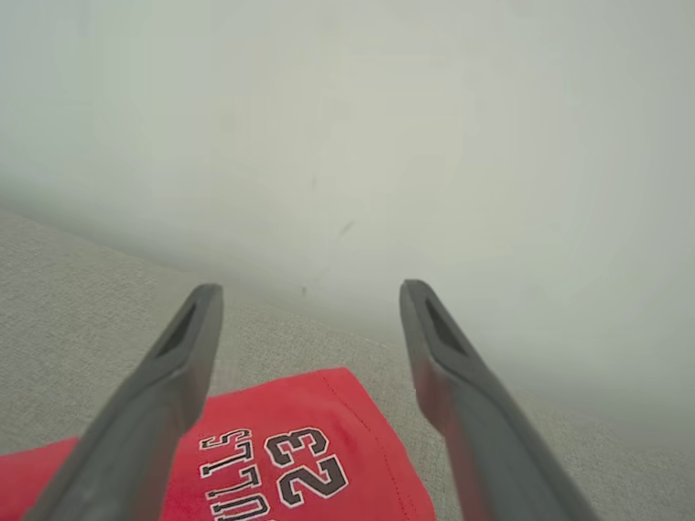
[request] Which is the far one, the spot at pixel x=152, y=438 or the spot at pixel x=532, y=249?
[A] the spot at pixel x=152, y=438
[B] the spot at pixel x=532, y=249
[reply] B
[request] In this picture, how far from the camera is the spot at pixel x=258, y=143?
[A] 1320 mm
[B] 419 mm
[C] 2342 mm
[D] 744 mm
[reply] B
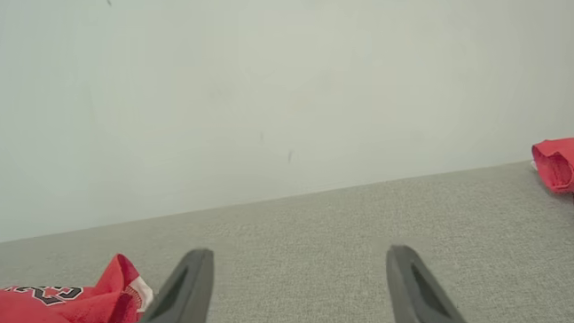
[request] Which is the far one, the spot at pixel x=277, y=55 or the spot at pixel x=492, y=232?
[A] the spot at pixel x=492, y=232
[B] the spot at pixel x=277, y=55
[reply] B
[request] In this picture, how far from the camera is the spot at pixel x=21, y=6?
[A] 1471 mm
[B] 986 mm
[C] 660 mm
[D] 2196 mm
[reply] C
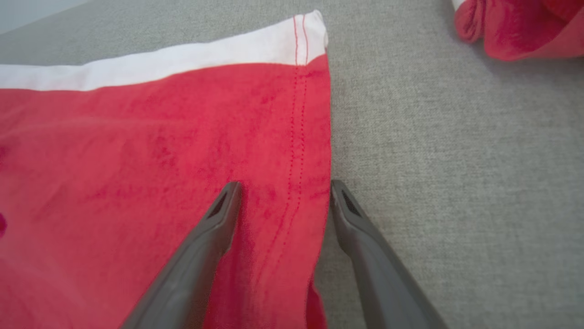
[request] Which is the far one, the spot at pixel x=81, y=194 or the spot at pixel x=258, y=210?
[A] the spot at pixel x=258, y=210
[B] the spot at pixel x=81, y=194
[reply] B
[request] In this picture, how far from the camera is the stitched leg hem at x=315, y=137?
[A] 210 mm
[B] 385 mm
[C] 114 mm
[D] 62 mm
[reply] C
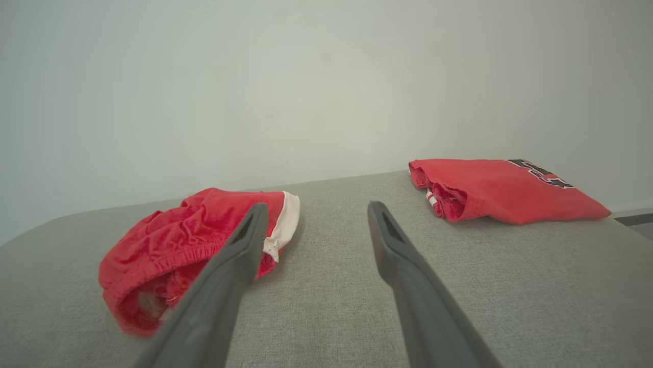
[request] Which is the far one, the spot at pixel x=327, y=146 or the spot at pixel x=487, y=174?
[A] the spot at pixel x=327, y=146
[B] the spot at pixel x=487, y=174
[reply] A
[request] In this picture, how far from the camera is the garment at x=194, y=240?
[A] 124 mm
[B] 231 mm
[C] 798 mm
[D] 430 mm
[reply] B
